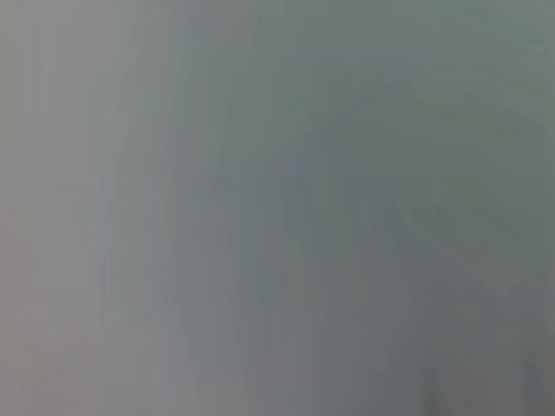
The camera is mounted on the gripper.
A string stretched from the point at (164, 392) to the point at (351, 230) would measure 5 cm.
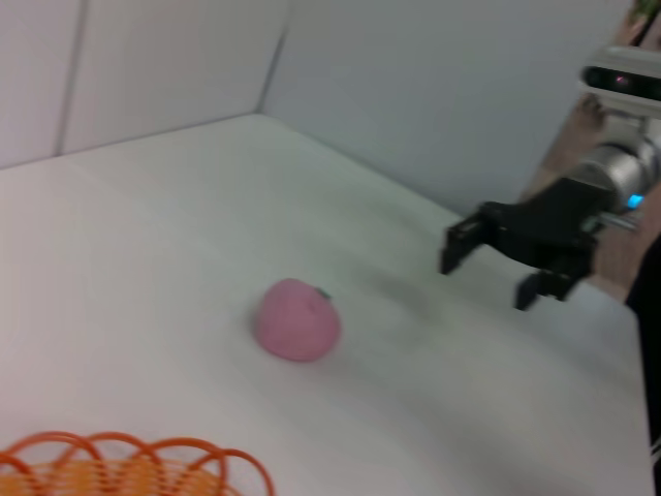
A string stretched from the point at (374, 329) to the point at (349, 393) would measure 9 cm.
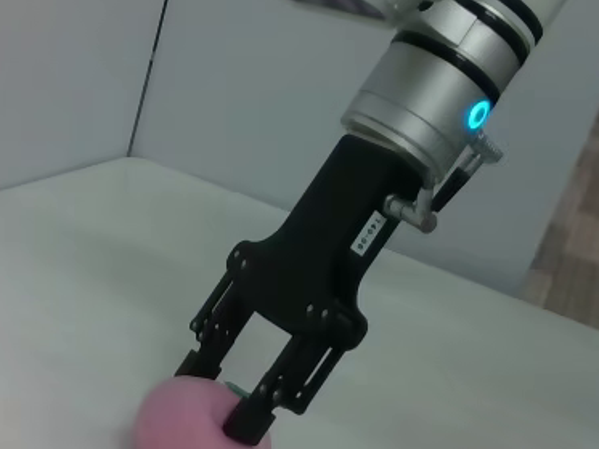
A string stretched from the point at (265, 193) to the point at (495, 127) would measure 20 cm.
